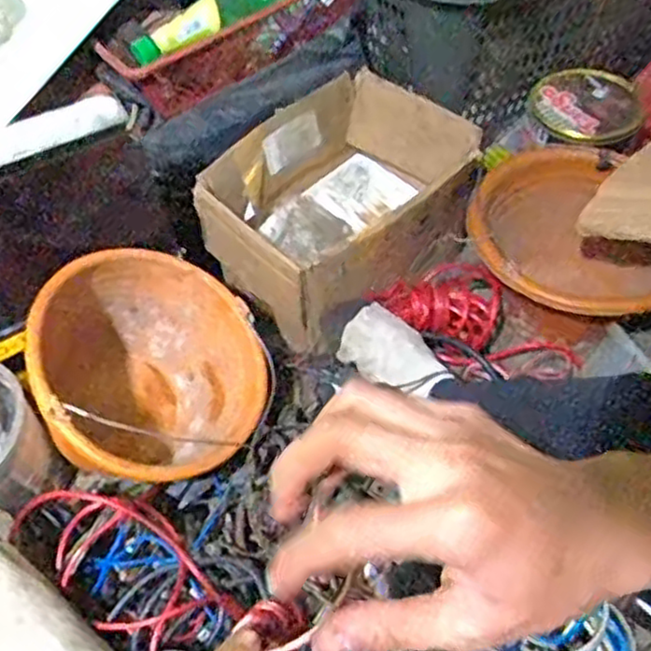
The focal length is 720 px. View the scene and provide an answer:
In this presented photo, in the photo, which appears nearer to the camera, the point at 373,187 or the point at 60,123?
the point at 60,123

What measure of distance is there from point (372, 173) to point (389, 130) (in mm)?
72

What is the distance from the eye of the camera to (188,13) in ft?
2.746

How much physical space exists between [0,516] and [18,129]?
371 mm

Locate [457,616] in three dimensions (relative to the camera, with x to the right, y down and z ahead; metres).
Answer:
(0.049, 0.108, 0.270)

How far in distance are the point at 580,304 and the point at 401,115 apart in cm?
33.8

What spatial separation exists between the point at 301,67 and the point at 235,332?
0.362 m

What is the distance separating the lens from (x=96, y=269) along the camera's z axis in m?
0.765

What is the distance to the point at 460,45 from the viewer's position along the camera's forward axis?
925 mm

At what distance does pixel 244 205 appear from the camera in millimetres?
900

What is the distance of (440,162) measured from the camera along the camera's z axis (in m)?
0.940

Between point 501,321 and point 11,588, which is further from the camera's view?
point 501,321

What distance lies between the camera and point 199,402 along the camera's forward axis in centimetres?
85.6

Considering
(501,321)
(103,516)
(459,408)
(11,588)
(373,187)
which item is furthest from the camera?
(373,187)

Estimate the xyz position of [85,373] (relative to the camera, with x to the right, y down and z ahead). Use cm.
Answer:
(-26.5, 5.2, 78.9)

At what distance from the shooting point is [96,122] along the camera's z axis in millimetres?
655

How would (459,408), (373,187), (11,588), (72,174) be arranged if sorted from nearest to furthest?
(459,408)
(11,588)
(72,174)
(373,187)

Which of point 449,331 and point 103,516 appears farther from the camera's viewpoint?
point 449,331

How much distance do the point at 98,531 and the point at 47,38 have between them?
1.829ft

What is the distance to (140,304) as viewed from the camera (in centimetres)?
83.4

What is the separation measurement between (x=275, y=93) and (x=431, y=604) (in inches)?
29.68

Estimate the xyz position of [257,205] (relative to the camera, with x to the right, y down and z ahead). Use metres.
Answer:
(-0.089, -0.158, 0.937)

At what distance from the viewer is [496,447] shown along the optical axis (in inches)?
11.49
